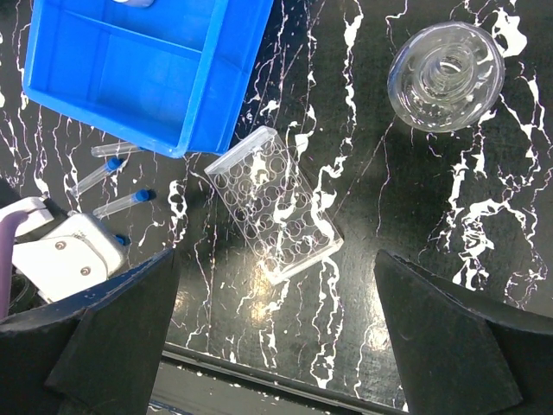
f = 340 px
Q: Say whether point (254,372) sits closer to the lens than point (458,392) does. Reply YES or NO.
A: NO
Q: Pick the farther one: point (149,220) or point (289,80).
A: point (149,220)
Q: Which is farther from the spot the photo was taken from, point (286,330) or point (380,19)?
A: point (286,330)
